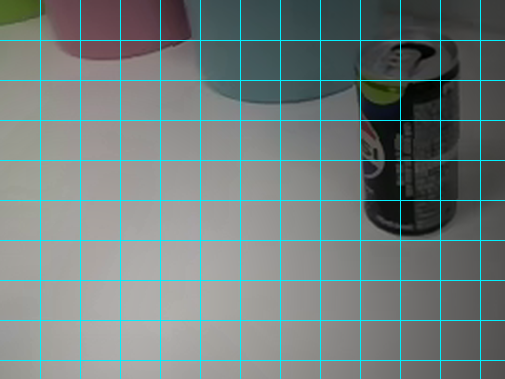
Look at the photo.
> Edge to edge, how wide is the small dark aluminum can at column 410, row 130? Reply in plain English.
To fit around the small dark aluminum can at column 410, row 130, the fingers should spread 50mm.
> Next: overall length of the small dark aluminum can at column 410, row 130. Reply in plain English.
The real-world length of the small dark aluminum can at column 410, row 130 comes to approximately 112mm.
